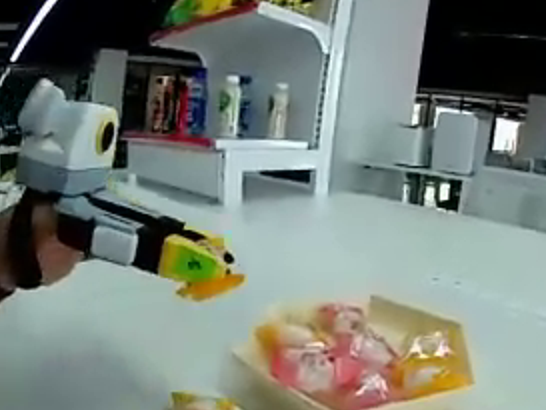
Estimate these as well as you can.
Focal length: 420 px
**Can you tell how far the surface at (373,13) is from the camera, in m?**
3.029 metres

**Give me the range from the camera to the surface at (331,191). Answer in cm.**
141.4 centimetres

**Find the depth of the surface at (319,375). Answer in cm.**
29.0 centimetres

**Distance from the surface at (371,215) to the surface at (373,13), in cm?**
254.0 centimetres

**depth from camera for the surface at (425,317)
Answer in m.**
0.396 metres

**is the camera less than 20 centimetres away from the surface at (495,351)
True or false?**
false

